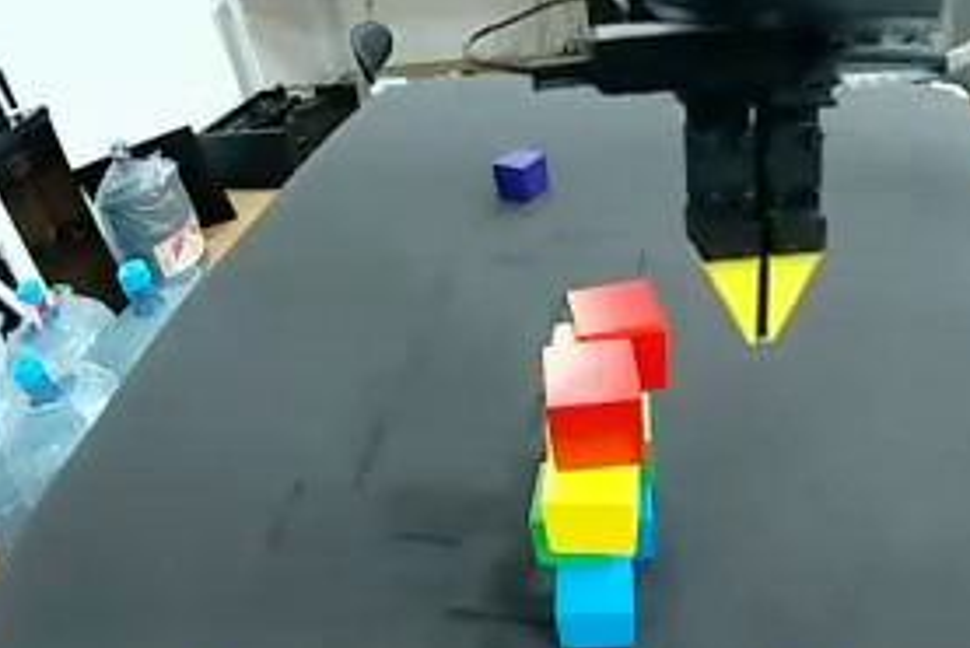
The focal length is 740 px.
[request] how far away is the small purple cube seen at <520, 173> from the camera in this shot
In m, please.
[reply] 0.541 m
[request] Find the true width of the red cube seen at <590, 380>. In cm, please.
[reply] 2.9 cm
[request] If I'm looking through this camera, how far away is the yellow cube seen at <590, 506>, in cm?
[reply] 24.0 cm
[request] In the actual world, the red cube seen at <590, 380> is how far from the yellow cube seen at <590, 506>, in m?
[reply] 0.042 m
